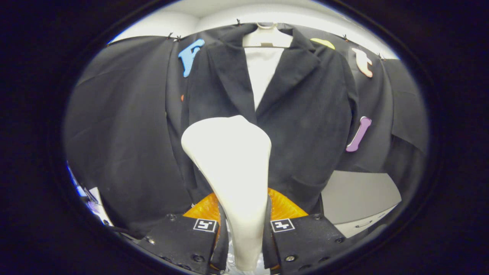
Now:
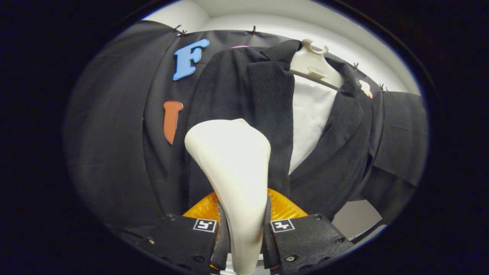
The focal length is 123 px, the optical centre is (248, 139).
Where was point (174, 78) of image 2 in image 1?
[184, 75]
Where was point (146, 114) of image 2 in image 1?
[168, 108]
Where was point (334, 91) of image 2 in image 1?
[282, 49]
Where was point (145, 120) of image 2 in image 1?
[167, 114]
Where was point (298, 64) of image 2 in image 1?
[250, 41]
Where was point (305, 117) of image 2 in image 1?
[258, 72]
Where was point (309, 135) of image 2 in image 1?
[264, 83]
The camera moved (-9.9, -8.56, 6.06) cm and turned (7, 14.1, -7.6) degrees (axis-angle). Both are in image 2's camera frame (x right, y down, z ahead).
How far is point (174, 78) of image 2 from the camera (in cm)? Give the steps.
In image 1: (184, 75)
Lens distortion: too large to triangulate
Estimated depth ≈ 57.9 cm
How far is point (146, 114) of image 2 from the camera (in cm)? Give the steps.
In image 1: (168, 108)
Lens distortion: too large to triangulate
Estimated depth ≈ 57.6 cm
